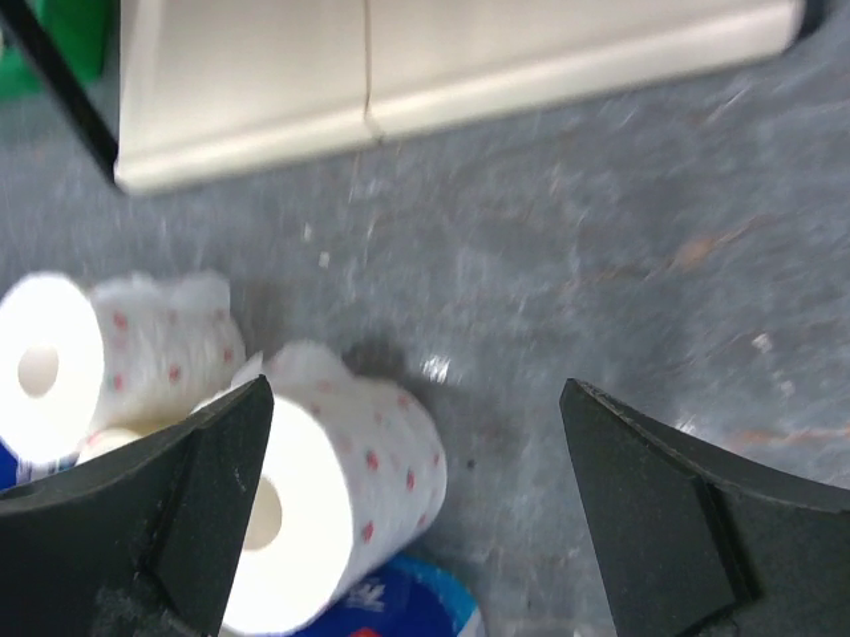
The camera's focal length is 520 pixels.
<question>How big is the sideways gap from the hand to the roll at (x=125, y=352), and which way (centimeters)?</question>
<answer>16.5 cm to the left</answer>
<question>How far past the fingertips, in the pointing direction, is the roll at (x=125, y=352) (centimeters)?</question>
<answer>9.5 cm</answer>
